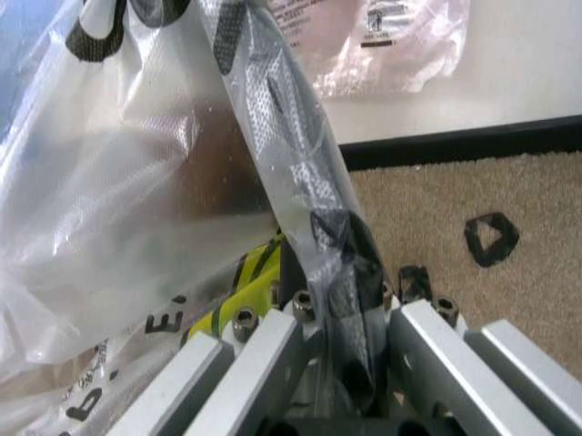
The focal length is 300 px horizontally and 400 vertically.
Relative to the camera, point (379, 86) sits at a depth of 332 millimeters.
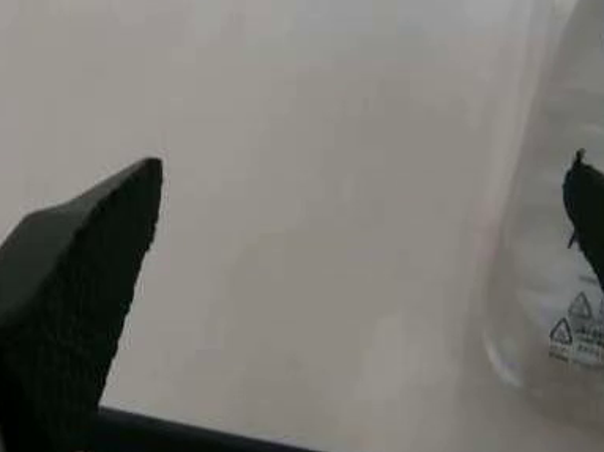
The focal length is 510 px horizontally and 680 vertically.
Relative to the camera, point (369, 216) sits at a depth of 470 millimeters.
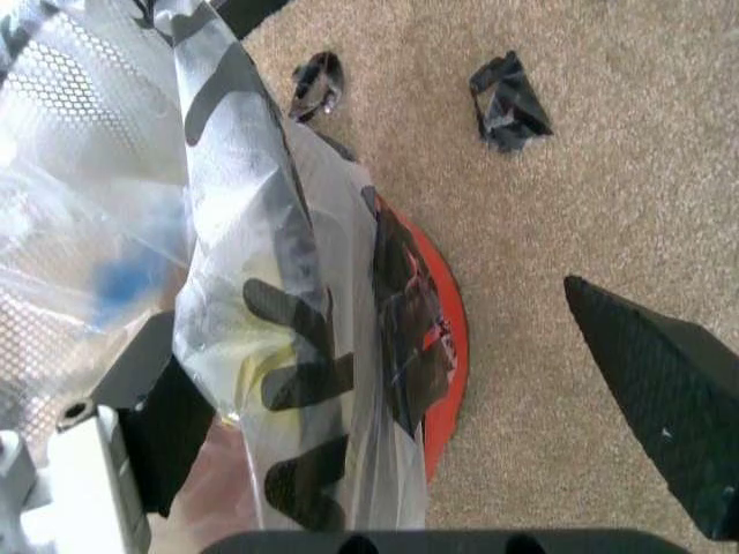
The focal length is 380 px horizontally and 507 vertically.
Relative to the camera, point (715, 52) sits at a depth of 254 millimeters.
